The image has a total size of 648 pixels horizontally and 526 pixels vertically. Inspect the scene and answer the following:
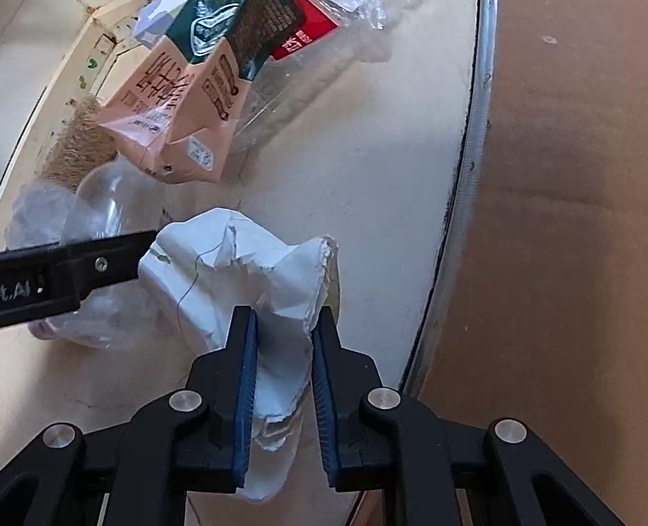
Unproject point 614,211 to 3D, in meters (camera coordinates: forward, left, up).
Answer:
(0.106, -0.091, 0.013)

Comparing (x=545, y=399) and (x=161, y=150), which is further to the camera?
(x=161, y=150)

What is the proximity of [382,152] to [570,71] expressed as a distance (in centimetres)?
8.2

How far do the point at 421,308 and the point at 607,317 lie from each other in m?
0.061

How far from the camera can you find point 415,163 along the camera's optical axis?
151mm

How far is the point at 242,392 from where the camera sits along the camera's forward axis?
85mm

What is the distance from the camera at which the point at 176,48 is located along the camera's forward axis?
0.499ft

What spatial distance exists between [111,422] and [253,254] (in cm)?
14.4

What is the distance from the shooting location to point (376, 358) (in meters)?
0.138

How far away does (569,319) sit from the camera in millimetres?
106

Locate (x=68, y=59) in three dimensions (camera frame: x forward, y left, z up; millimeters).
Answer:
(282, 220, 175)

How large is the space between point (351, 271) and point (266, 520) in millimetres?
100

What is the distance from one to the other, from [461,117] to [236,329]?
0.370 ft

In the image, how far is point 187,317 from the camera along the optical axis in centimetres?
11.5

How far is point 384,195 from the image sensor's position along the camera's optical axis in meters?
0.154

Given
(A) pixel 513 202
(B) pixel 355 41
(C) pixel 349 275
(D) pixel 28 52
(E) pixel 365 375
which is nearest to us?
(E) pixel 365 375

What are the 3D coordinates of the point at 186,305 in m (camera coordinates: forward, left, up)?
(0.116, 0.039, -0.013)

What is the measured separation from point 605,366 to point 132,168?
199mm

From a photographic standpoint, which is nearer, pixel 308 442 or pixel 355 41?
pixel 308 442

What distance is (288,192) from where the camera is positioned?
17.4 centimetres

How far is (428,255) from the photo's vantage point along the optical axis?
0.459 ft

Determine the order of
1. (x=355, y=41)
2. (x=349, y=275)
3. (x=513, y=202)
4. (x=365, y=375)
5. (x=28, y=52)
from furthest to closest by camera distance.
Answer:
1. (x=28, y=52)
2. (x=355, y=41)
3. (x=349, y=275)
4. (x=513, y=202)
5. (x=365, y=375)

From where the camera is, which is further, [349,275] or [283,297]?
[349,275]
